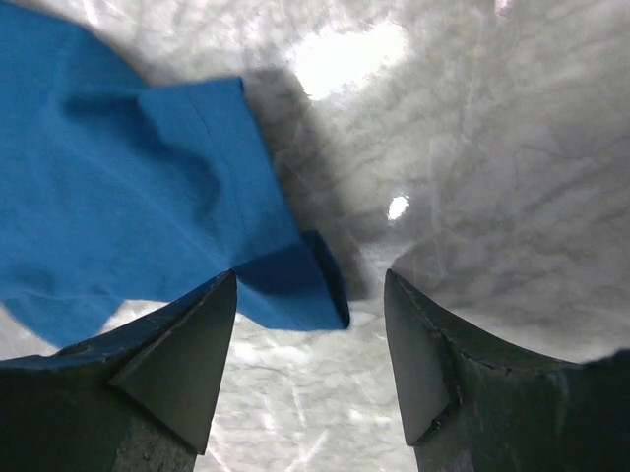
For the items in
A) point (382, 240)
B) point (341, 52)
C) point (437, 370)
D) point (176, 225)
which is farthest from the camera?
point (176, 225)

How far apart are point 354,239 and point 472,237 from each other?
0.141 feet

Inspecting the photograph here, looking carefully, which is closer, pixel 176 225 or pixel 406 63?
pixel 406 63

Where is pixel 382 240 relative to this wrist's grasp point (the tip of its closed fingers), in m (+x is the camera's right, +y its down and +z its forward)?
(0.027, -0.016, -0.005)

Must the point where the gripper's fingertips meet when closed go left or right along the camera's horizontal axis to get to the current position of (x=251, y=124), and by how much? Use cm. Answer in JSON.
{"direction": "left", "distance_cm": 2.1}

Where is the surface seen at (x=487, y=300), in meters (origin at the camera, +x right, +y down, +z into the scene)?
(0.058, 0.023, 0.136)

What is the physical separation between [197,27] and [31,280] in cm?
21.8

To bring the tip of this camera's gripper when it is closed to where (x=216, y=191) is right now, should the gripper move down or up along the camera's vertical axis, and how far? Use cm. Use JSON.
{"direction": "up", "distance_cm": 3.6}

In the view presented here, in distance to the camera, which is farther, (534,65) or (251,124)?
(251,124)

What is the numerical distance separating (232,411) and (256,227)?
15.3cm

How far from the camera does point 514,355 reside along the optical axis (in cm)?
7.2

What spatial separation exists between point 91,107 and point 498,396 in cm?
17.9

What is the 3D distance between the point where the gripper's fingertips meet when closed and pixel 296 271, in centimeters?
1.0

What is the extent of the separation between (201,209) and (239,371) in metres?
0.111

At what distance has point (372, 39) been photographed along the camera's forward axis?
115mm

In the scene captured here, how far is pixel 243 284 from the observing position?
165mm

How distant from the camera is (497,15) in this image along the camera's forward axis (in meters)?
0.099

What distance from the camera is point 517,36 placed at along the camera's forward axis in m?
0.100

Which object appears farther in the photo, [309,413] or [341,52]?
[309,413]

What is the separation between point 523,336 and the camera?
0.136m

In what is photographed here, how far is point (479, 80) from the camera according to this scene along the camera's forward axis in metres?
0.108

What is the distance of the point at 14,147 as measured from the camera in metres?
0.201

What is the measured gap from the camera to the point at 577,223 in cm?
11.2

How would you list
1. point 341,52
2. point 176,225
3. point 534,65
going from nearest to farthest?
point 534,65
point 341,52
point 176,225

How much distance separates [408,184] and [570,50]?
0.184 ft

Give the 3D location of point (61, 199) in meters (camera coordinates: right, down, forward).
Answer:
(-0.140, -0.019, 0.205)

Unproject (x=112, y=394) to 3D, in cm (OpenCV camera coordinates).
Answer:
(-3.5, 2.7, 6.4)
